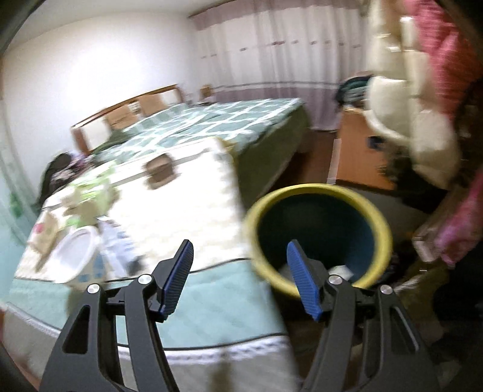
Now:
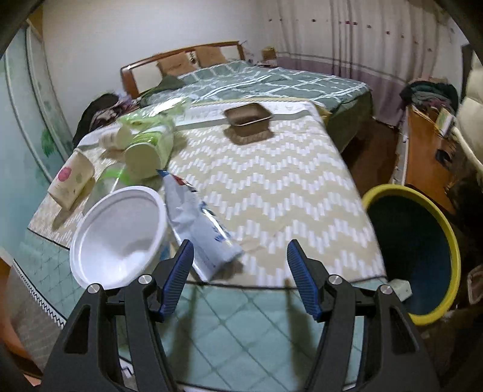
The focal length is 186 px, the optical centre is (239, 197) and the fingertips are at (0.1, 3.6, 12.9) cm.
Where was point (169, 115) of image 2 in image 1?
[105, 176]
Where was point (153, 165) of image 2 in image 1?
[95, 214]
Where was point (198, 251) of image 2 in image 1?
[119, 259]
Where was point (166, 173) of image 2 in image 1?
[101, 217]
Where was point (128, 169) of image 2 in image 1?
[80, 219]
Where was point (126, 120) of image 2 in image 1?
[76, 184]
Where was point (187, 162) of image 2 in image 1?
[119, 209]
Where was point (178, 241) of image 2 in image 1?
[107, 256]
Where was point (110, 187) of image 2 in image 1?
[69, 232]
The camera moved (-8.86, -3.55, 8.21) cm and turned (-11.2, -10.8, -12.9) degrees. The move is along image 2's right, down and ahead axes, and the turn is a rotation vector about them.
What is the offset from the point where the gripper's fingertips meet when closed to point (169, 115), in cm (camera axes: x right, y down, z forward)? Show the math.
Match in image 1: (105, 176)
Lens distortion: too large to triangulate
Depth by eye ≈ 24.8 cm
Right of the camera ≈ -10.7 cm
Down from the camera ≈ -12.3 cm
From the fingertips = (right, down, depth) - fingertips = (-10.7, -12.3, 24.8) - (0.1, 3.6, 12.9) = (-10.8, -15.9, 11.9) cm
If I closed now, would that point be between the fingertips? no
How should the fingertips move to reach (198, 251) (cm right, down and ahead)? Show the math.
Match in image 1: (119, 259)
Lens distortion: too large to triangulate
Depth by eye ≈ 14.1 cm
Right of the camera ≈ -3.3 cm
Down from the camera ≈ 4.3 cm
From the fingertips = (right, down, depth) - fingertips = (-3.3, 4.3, 14.1) - (0.1, 3.6, 12.9) = (-3.4, 0.7, 1.2) cm
If I closed now, would that point be between the fingertips? maybe
